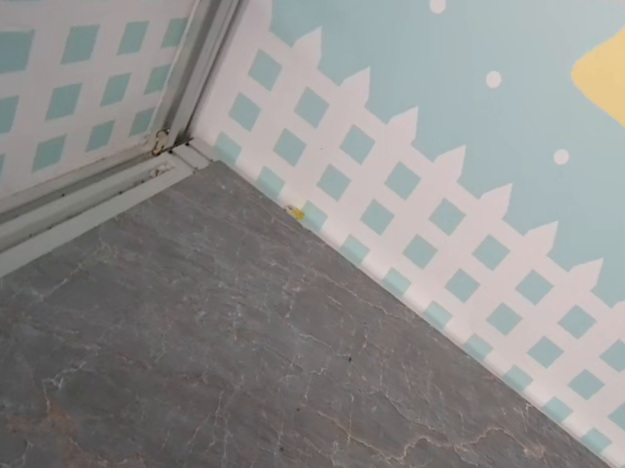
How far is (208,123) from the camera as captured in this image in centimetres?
60.5

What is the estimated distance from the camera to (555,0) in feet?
1.43

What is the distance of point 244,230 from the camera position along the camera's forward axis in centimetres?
50.2

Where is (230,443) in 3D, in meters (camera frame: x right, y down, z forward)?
(-0.051, 0.127, 0.337)

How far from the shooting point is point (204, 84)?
57.5 cm

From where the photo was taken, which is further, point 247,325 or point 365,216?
point 365,216

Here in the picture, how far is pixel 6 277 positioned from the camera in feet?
1.15

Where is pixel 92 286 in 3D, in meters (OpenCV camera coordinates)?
(-0.147, 0.034, 0.376)

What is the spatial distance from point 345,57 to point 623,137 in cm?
27.9

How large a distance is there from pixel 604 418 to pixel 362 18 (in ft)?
1.63

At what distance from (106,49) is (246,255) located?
0.19 meters

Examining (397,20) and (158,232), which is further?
(397,20)

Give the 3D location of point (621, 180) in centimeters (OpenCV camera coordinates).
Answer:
(30.1, -4.9, 46.1)

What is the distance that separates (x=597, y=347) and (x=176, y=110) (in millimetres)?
521

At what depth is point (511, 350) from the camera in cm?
56.4

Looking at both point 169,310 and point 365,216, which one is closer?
point 169,310

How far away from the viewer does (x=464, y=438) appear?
442mm

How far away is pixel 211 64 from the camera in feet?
1.82

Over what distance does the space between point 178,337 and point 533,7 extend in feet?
1.30

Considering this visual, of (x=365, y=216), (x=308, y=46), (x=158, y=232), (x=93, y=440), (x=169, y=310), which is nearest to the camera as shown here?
(x=93, y=440)

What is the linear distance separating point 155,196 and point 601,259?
0.44m

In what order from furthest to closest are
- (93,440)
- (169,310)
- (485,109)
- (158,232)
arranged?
(485,109) → (158,232) → (169,310) → (93,440)

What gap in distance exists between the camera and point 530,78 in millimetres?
463
